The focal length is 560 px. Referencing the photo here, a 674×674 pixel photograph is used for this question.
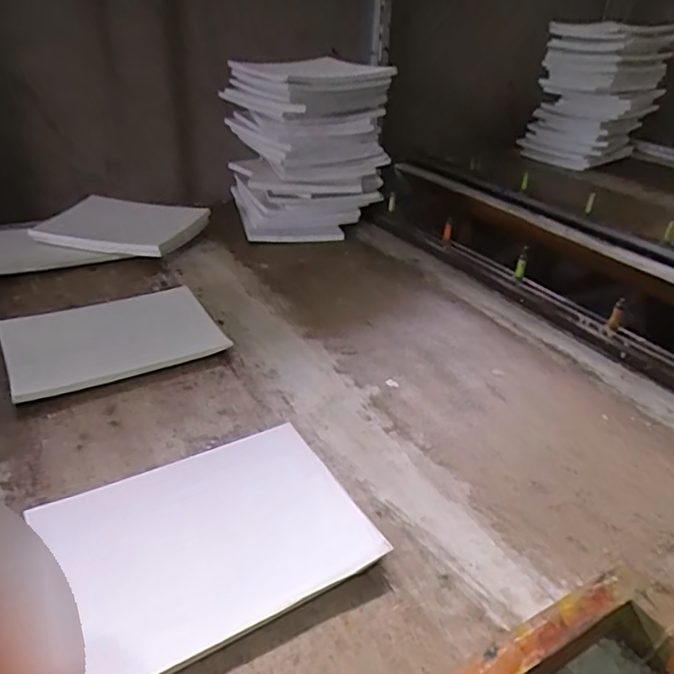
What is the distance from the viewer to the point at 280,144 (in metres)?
1.063

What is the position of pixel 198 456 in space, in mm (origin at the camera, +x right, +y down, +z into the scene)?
(-147, 126, 594)

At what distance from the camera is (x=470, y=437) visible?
663mm

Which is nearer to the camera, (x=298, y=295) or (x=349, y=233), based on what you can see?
(x=298, y=295)

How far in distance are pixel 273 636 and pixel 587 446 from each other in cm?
42.2

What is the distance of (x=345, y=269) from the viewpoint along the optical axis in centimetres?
108.5

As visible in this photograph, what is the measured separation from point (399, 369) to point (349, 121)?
555 mm

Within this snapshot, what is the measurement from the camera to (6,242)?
1057mm

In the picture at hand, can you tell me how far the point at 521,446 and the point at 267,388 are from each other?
1.037 ft

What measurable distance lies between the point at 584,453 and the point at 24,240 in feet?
3.232

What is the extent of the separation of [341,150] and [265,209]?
0.631 feet

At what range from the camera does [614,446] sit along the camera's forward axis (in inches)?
26.07

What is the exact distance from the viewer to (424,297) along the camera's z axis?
98.1 centimetres

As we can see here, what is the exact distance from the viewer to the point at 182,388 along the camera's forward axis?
71.2 centimetres

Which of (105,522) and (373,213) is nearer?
(105,522)

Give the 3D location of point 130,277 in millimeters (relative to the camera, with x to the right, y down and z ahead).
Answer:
(-356, -103, 964)

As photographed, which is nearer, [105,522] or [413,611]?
[413,611]

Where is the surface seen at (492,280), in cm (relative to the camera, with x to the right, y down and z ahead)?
(27.6, -10.0, 99.7)

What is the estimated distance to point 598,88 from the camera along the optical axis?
1.634 metres

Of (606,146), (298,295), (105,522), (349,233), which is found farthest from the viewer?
(606,146)

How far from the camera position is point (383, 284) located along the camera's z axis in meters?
1.035

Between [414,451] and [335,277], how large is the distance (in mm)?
491

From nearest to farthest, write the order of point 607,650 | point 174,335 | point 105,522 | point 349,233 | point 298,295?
point 607,650 → point 105,522 → point 174,335 → point 298,295 → point 349,233
